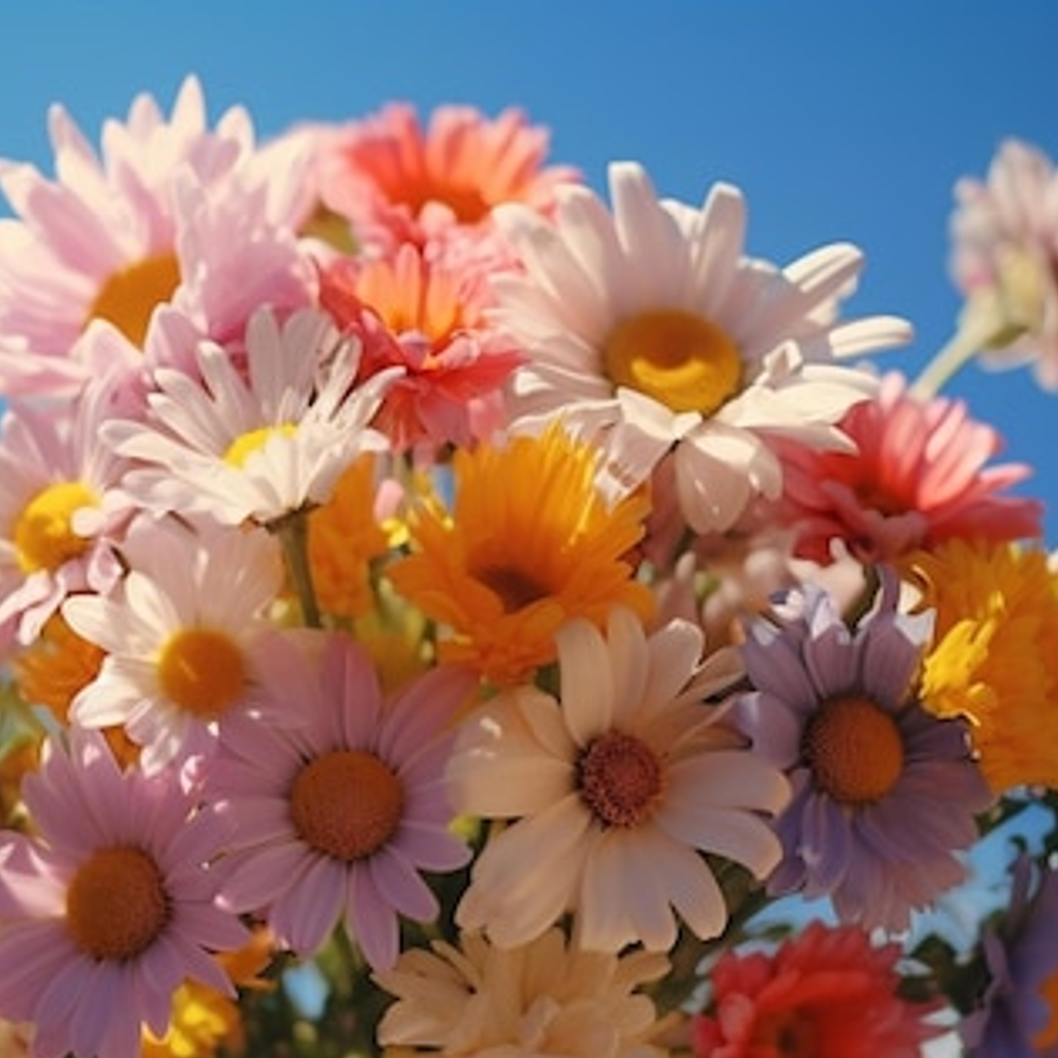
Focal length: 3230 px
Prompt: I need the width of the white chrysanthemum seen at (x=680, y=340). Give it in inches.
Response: Best guess: 2.6 in.

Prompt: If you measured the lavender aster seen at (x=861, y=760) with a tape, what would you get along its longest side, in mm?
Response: About 56 mm.

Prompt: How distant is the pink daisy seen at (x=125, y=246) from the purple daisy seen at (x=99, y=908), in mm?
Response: Close to 128 mm.

